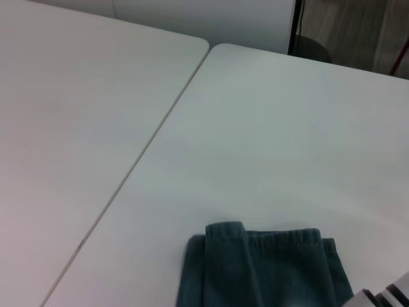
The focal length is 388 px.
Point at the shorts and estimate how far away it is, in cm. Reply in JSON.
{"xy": [265, 269], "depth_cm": 47.9}
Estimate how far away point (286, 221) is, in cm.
52.1
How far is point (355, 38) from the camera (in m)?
1.78
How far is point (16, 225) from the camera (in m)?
0.54
